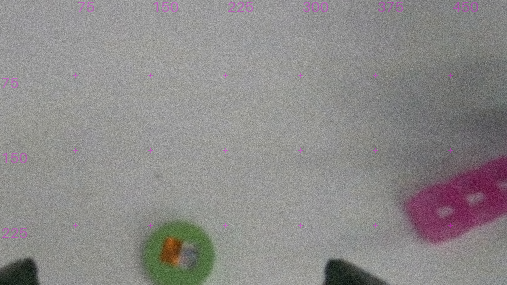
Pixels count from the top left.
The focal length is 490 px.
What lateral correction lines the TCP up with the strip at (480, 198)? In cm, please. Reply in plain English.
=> Looks like 21.5 centimeters right.
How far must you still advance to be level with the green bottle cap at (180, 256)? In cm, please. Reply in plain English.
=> 10.7 centimeters more.
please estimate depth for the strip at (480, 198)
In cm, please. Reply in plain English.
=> The strip at (480, 198) sits about 34.7 centimeters away.
